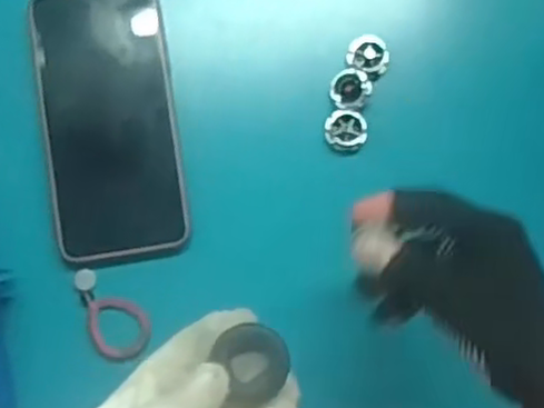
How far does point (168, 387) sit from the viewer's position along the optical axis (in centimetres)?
38.6

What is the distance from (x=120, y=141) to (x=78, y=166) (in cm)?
2.9

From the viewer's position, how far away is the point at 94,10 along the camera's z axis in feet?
1.688

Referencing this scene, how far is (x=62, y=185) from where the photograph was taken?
1.634ft

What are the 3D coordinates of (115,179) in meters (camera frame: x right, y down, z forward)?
(-0.095, -0.015, 0.498)

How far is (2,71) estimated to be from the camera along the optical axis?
1.737 feet

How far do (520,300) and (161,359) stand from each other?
0.178 metres

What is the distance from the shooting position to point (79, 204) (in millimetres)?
497

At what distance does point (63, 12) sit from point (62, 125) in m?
0.073

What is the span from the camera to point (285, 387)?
1.305 feet

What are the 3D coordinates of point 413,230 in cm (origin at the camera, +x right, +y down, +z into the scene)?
(7.0, 1.3, 39.3)

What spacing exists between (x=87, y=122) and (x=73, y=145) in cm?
1.6

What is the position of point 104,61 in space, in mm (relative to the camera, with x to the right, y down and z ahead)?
(-105, -89, 508)

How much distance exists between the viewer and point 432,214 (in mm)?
388

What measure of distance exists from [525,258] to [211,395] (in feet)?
0.524

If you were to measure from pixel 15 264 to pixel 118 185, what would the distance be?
0.084 m

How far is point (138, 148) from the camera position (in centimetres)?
50.0

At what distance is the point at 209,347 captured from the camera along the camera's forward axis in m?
0.396
